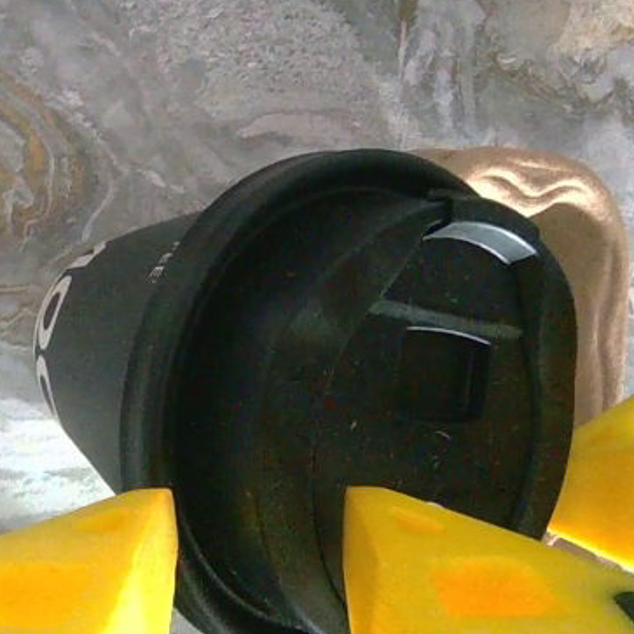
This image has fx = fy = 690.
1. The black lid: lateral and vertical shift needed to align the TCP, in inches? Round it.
1 inch right, then 1 inch up
